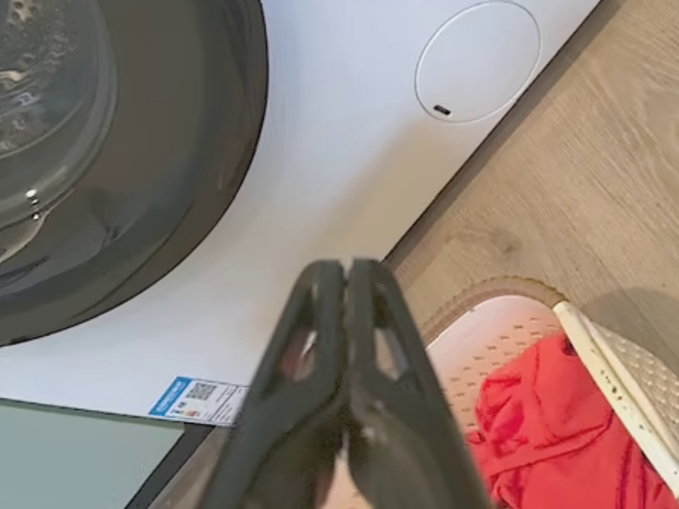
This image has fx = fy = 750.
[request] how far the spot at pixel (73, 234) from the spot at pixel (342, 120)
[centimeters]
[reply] 22.8 centimeters
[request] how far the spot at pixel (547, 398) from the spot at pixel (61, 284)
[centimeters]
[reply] 37.5 centimeters
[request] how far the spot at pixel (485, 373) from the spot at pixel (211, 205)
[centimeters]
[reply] 23.5 centimeters
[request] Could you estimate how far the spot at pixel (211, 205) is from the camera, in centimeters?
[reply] 57.6 centimeters
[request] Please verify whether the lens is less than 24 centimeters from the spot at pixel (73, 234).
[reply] no
